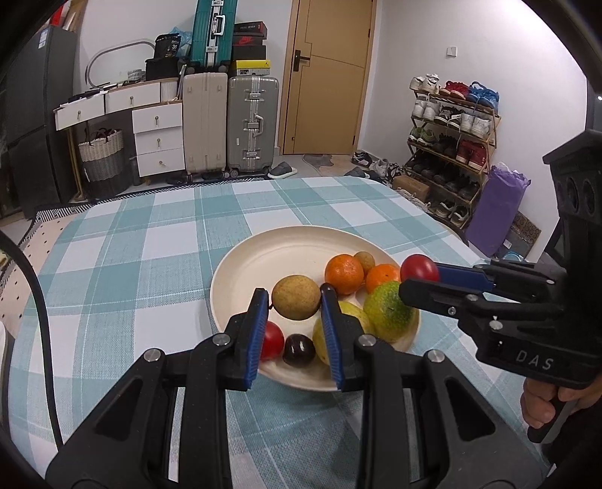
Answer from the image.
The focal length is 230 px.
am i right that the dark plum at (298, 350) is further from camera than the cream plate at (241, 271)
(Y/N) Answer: N
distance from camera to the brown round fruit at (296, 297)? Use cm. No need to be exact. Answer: Roughly 11 cm from the viewpoint.
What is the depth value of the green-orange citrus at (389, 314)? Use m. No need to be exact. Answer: I'd estimate 0.16 m.
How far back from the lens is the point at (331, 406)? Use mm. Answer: 137 mm, roughly.
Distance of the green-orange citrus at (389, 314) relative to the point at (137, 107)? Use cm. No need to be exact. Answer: Roughly 164 cm in a straight line.
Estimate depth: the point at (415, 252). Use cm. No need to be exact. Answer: Somewhere near 31 cm.
